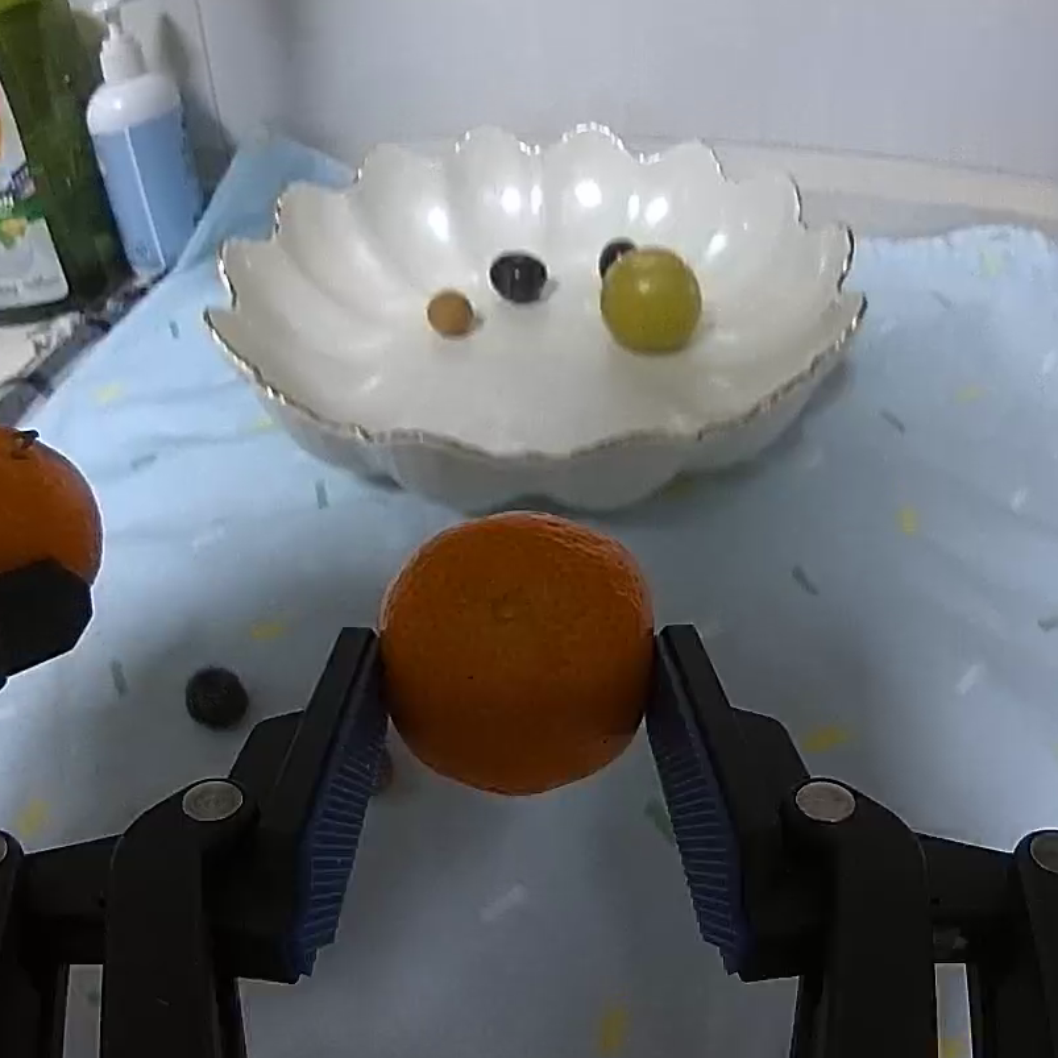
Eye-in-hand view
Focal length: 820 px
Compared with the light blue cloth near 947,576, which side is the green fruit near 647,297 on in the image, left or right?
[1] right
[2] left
2
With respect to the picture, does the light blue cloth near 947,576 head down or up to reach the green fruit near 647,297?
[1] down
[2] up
2
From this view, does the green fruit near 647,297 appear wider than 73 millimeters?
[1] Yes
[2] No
2
